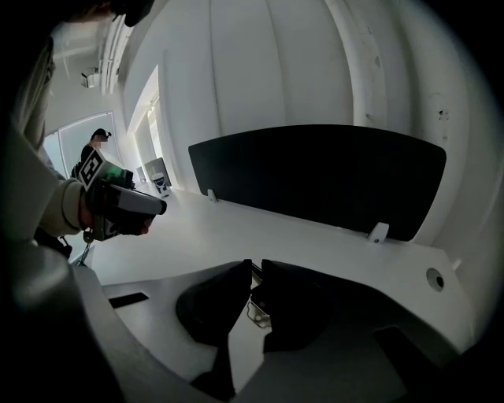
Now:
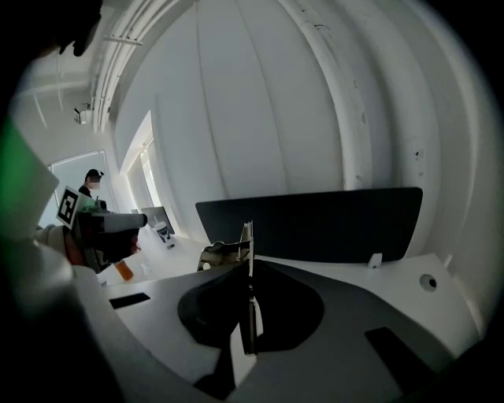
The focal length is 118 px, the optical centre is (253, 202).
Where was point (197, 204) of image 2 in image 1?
[190, 147]
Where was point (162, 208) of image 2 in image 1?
[161, 159]
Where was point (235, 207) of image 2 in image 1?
[225, 146]
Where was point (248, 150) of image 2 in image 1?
[249, 92]
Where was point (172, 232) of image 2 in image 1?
[169, 184]
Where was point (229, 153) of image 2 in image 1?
[229, 97]
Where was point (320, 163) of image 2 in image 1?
[328, 108]
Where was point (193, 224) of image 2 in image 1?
[190, 177]
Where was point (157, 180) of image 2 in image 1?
[161, 137]
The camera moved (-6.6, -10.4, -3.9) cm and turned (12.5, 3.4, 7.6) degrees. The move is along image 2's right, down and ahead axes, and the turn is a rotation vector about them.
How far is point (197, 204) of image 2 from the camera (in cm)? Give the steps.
Match in image 1: (190, 147)
Lens distortion: too large to triangulate
Estimated depth ~ 51.9 cm
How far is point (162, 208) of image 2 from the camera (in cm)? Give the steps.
Match in image 1: (161, 159)
Lens distortion: too large to triangulate
Estimated depth ~ 76.1 cm
